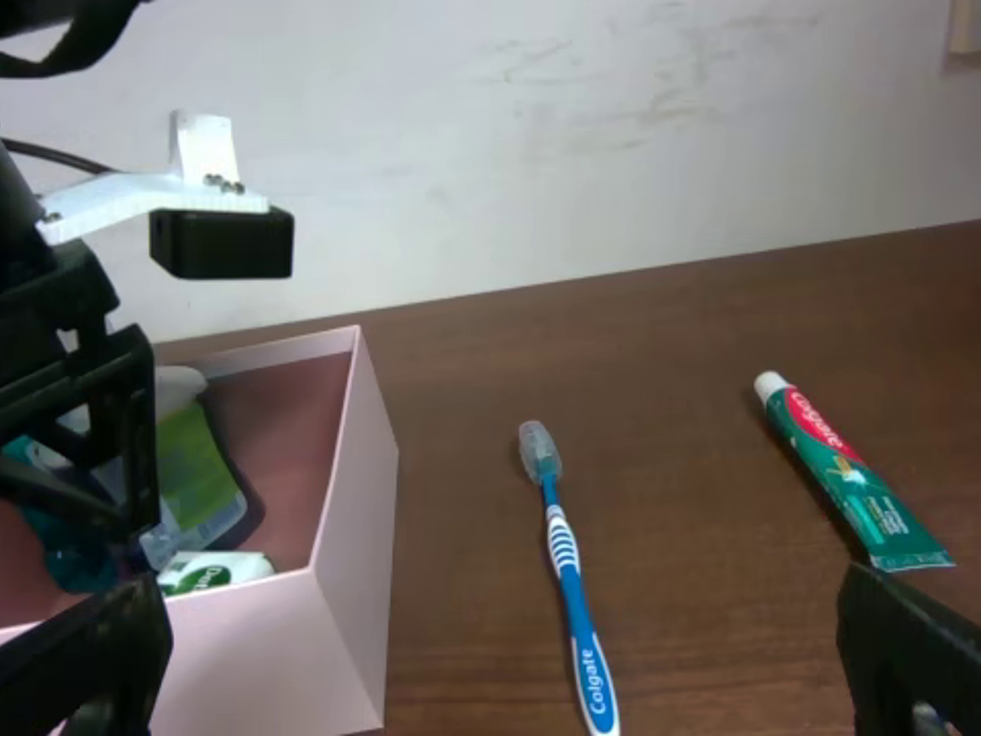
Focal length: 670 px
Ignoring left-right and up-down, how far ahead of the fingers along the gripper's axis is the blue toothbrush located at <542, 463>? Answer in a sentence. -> The fingertips would draw even with the blue toothbrush located at <542, 463> after a forward move of 24.2 cm.
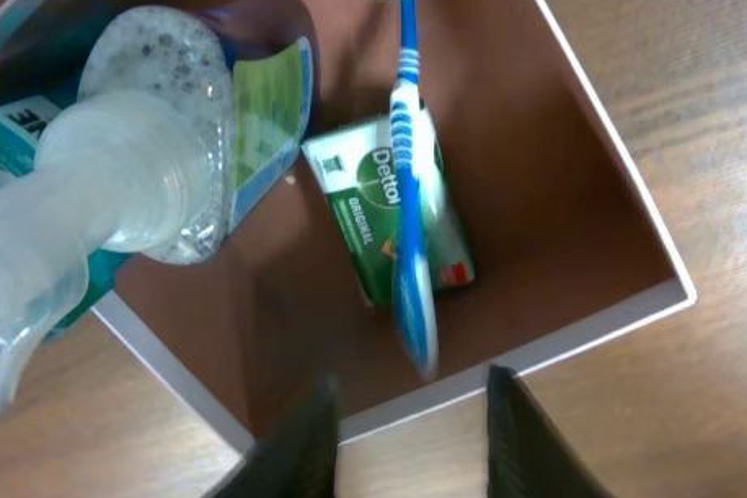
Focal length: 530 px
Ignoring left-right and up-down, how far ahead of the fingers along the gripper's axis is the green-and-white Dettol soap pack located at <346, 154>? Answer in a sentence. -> The fingertips would draw even with the green-and-white Dettol soap pack located at <346, 154> after a forward move of 14.6 cm.
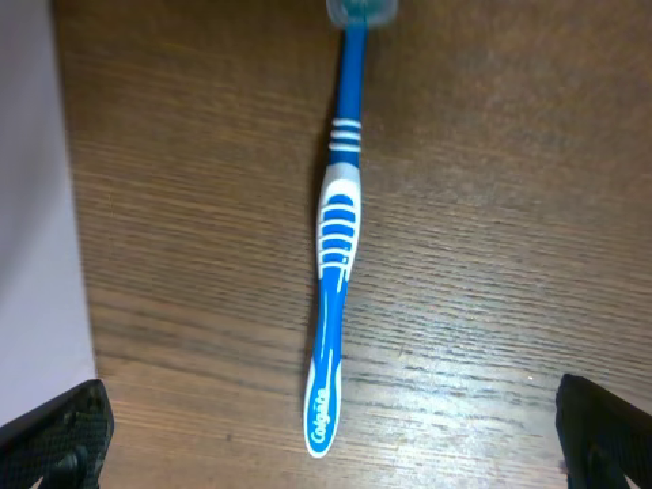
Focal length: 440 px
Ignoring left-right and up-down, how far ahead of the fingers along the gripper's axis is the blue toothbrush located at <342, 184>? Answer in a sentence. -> The fingertips would draw even with the blue toothbrush located at <342, 184> after a forward move of 5.6 cm.
